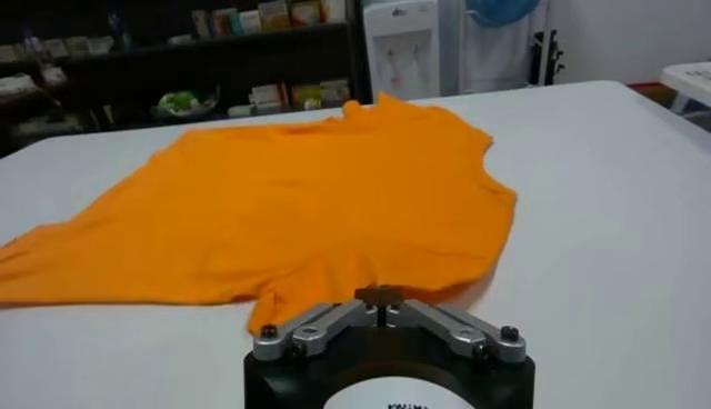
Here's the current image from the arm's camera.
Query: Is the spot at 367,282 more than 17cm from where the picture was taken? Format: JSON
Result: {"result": true}
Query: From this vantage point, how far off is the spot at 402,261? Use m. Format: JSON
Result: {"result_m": 0.308}
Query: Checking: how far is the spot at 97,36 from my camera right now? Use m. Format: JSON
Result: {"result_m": 1.986}
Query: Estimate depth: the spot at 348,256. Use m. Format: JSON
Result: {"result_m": 0.319}
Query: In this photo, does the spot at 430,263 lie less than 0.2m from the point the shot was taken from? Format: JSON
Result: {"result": false}
